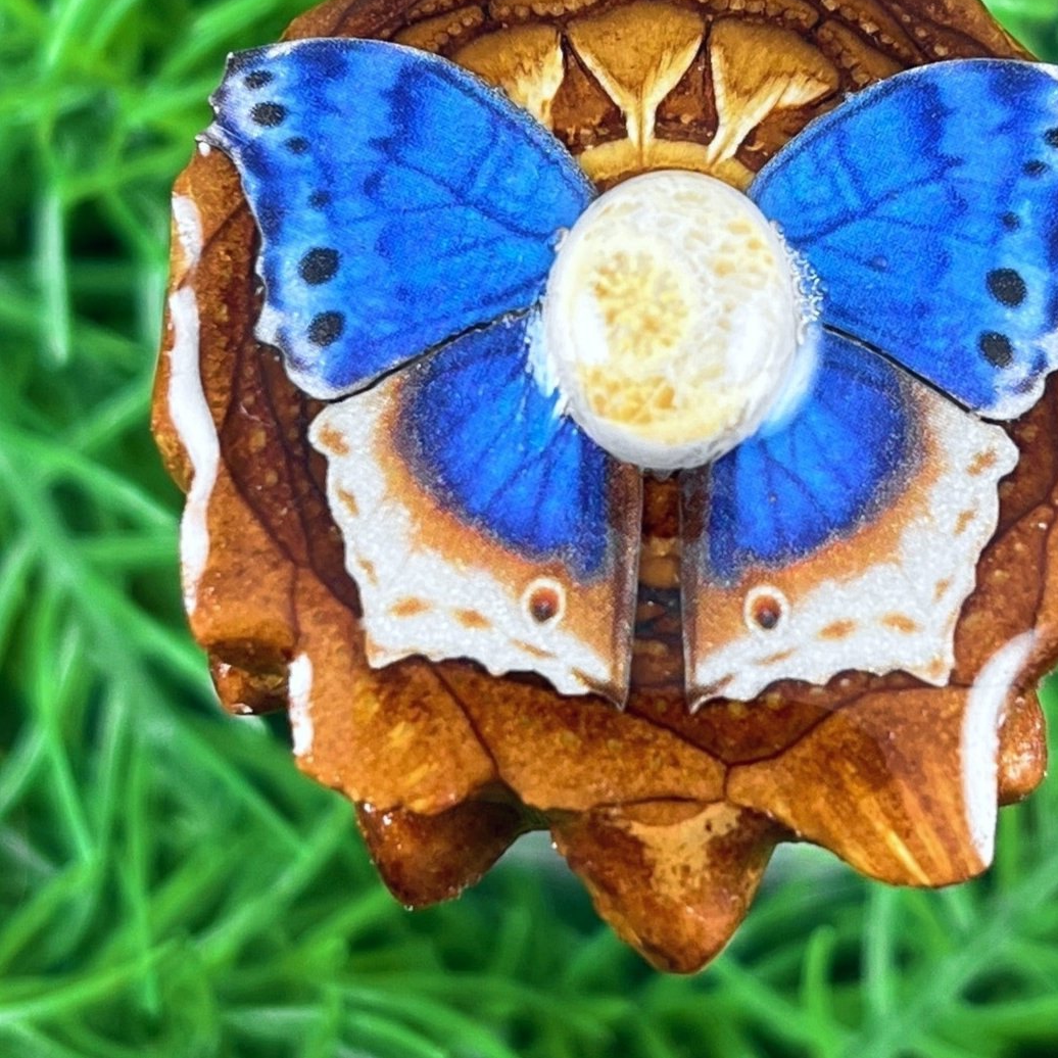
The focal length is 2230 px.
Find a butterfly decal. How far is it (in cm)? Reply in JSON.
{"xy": [515, 451], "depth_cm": 8.9}
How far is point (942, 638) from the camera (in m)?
0.090
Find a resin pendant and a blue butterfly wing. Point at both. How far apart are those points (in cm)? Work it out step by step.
Resin pendant: pixel (657, 399), depth ≈ 8.6 cm
Blue butterfly wing: pixel (387, 201), depth ≈ 8.9 cm
Offset in the image plane ≈ 1.3 cm
Depth offset = 8.9 - 8.6 = 0.3 cm
Distance = √(offset in the image plane² + depth offset²) = √(1.3² + 0.3²) = 1.3 cm
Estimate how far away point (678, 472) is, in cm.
9.0
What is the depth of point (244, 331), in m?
0.093
